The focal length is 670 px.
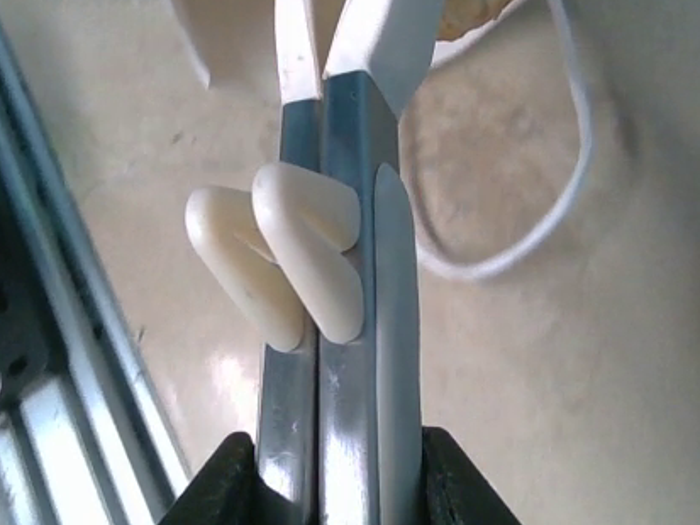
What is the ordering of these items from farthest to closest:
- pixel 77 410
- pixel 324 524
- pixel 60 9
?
pixel 60 9 > pixel 77 410 > pixel 324 524

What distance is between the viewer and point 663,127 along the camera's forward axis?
0.24m

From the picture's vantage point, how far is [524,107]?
260mm

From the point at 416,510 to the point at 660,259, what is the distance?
0.602 ft

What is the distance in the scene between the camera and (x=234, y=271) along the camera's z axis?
0.08 m

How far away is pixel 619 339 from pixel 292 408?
0.18 meters

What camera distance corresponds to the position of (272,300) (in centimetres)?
8.4

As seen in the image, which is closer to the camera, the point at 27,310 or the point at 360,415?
the point at 360,415

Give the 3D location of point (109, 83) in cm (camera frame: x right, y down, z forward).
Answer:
(-11.9, -8.9, 32.2)

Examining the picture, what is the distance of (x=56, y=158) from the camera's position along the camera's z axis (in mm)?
321

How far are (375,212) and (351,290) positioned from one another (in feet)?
0.04

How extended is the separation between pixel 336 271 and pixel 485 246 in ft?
0.58

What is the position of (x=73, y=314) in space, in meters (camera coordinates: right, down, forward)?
(-0.125, 0.023, 0.296)

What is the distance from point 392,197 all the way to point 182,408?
203mm

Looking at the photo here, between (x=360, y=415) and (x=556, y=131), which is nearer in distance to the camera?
(x=360, y=415)

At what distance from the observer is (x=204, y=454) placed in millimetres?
263

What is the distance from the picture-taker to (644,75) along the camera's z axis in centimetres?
24.9

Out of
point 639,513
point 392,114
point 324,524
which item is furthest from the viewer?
point 639,513

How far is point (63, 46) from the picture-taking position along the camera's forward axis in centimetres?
33.7

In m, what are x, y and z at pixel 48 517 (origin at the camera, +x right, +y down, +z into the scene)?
(-0.126, 0.106, 0.275)

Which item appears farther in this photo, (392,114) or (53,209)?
(53,209)

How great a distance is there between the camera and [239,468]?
0.264 ft

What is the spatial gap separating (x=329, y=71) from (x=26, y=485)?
0.852 feet
